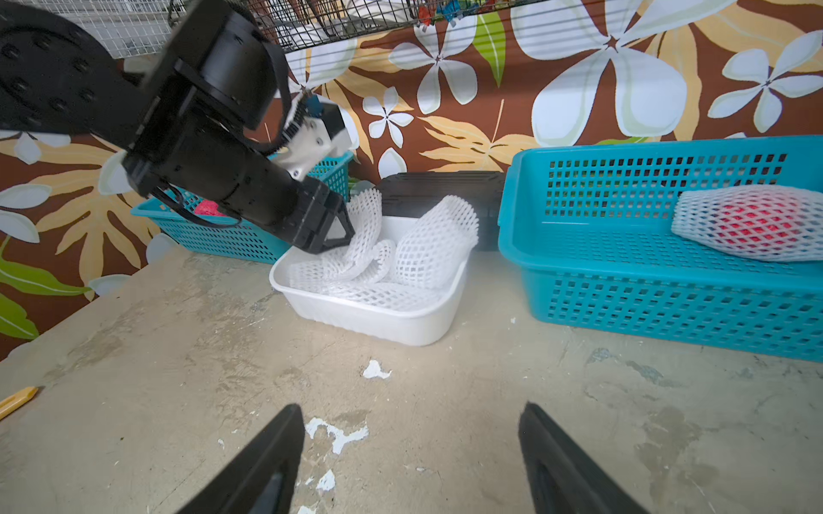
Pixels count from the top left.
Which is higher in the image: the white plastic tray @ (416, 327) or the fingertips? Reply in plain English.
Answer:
The white plastic tray @ (416, 327) is higher in the image.
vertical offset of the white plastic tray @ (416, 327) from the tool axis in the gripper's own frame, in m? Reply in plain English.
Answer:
It's 0.098 metres down in the gripper's frame.
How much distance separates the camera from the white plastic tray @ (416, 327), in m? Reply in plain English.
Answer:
About 0.285 metres from the camera.
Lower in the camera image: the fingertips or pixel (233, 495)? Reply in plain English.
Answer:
In the camera image, pixel (233, 495) appears lower than the fingertips.
